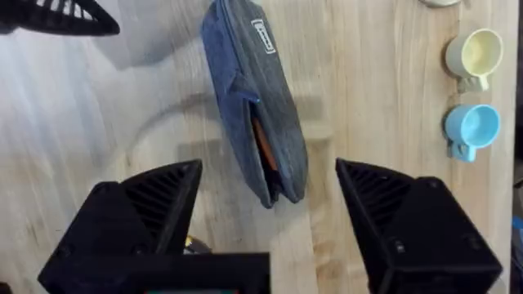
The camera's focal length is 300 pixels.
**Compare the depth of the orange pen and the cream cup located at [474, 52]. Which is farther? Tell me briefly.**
Probably the cream cup.

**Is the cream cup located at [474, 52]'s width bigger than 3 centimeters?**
yes

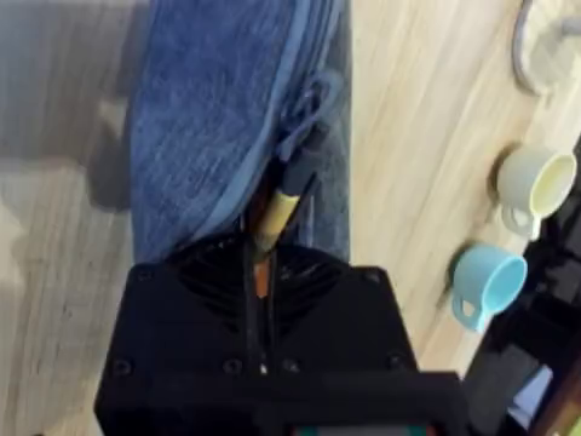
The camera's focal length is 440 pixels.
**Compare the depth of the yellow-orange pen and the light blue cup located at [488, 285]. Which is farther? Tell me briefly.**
Probably the light blue cup.

